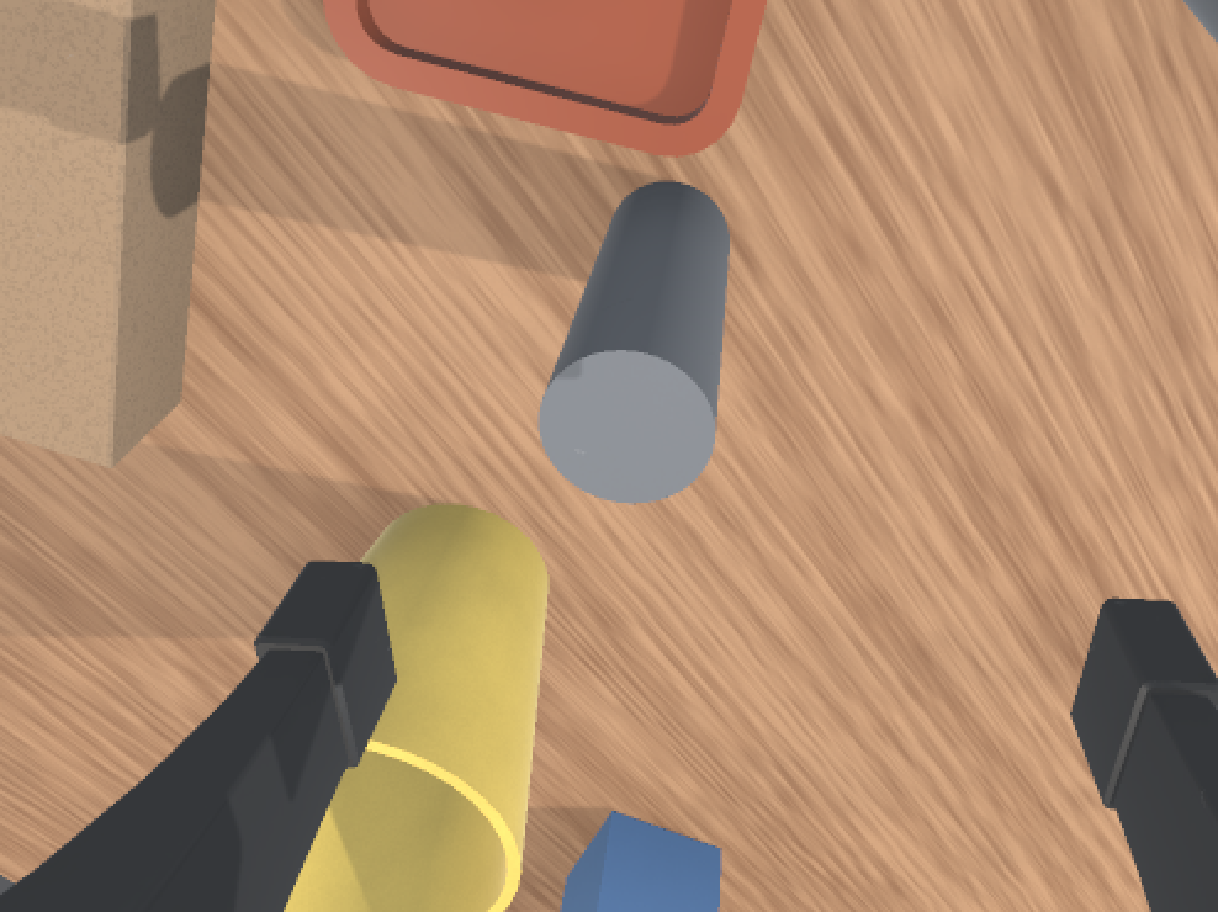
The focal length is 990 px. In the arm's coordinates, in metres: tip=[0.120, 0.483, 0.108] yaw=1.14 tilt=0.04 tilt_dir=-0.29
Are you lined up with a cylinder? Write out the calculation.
Cylinder: pixel (644, 351)
Spot straight below the gripper: (747, 235)
Offset right in the picture ≈ -0.016 m
Offset up in the picture ≈ 0.013 m, after correcting for the viewing angle (in raw pixels, the point is below the landing spot)
Picture right, in the arm's axes = (cos(yaw), sin(yaw)) = (cos(1.14), sin(1.14)) = (0.418, 0.909)
Picture up, in the arm's axes = (-sin(yaw), cos(yaw)) = (-0.909, 0.418)
Move = offset right × picture right + offset up × picture up = -0.016 × (0.418, 0.909) + 0.013 × (-0.909, 0.418) = (-0.019, -0.009) m
New position = tip + move = (0.120, 0.483) + (-0.019, -0.009) = (0.101, 0.474) m
Distance to move = √((-0.019)² + (-0.009)²) = 0.021 m
Lined up (within 0.02 m)? 0.021 ≥ 0.02, so no
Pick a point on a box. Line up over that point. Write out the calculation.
Box: pixel (60, 154)
Spot straight below the gripper: (747, 235)
Offset right in the picture ≈ -0.137 m
Offset up in the picture ≈ 0.024 m
Picture right, in the arm's axes = (cos(yaw), sin(yaw)) = (cos(1.14), sin(1.14)) = (0.418, 0.909)
Picture up, in the arm's axes = (-sin(yaw), cos(yaw)) = (-0.909, 0.418)
Move = offset right × picture right + offset up × picture up = -0.137 × (0.418, 0.909) + 0.024 × (-0.909, 0.418) = (-0.079, -0.115) m
New position = tip + move = (0.120, 0.483) + (-0.079, -0.115) = (0.041, 0.368) m
Distance to move = √((-0.079)² + (-0.115)²) = 0.140 m
Lined up before moving (within 0.02 m)? 0.140 ≥ 0.02, so no
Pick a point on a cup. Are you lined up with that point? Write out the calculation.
Cup: pixel (447, 723)
Spot straight below the gripper: (747, 235)
Offset right in the picture ≈ -0.059 m
Offset up in the picture ≈ -0.079 m
Picture right, in the arm's axes = (cos(yaw), sin(yaw)) = (cos(1.14), sin(1.14)) = (0.418, 0.909)
Picture up, in the arm's axes = (-sin(yaw), cos(yaw)) = (-0.909, 0.418)
Move = offset right × picture right + offset up × picture up = -0.059 × (0.418, 0.909) + (-0.079) × (-0.909, 0.418) = (0.047, -0.087) m
New position = tip + move = (0.120, 0.483) + (0.047, -0.087) = (0.167, 0.396) m
Distance to move = √(0.047² + (-0.087)²) = 0.099 m
Lined up (within 0.02 m)? 0.099 ≥ 0.02, so no
